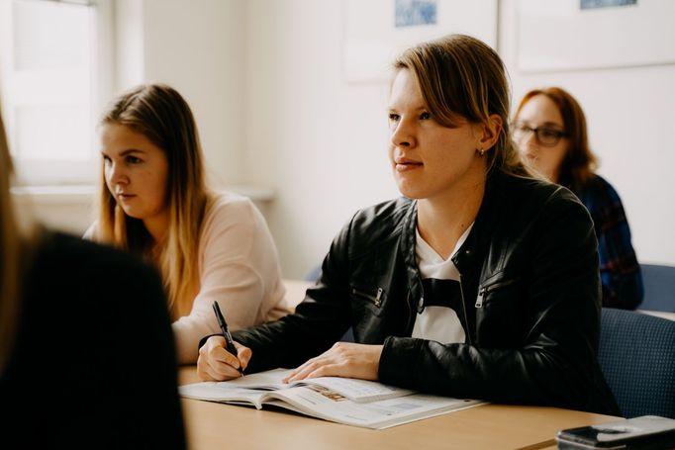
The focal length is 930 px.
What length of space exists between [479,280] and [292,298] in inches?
42.8

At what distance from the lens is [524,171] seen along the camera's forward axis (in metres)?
1.97

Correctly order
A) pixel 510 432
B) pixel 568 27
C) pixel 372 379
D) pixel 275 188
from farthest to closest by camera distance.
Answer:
pixel 275 188 → pixel 568 27 → pixel 372 379 → pixel 510 432

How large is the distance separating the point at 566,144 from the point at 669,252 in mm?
661

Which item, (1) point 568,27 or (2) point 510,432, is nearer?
(2) point 510,432

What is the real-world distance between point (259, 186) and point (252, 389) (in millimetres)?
3428

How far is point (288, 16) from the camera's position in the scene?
15.8ft

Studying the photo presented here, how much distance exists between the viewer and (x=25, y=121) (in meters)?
4.17

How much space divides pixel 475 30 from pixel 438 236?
2.40m

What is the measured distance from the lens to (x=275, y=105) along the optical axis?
4.92 metres

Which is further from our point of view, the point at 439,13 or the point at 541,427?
the point at 439,13

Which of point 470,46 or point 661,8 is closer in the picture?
point 470,46

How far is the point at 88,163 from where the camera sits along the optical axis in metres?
4.37

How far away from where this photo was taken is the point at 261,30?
4922 millimetres

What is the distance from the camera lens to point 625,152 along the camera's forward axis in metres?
3.73

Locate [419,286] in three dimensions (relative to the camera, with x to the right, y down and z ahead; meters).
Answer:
(0.16, 0.12, 1.87)

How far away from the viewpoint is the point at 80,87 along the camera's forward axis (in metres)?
4.38

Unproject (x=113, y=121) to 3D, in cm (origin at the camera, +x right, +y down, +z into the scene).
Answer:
(-58, -27, 241)

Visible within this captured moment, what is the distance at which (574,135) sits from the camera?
3.41 meters

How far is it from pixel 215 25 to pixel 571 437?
12.8ft

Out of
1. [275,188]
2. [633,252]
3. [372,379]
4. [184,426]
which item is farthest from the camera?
[275,188]

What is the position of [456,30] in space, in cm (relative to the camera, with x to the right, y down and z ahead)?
(54, -88, 418)

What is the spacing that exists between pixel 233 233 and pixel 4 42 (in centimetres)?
225
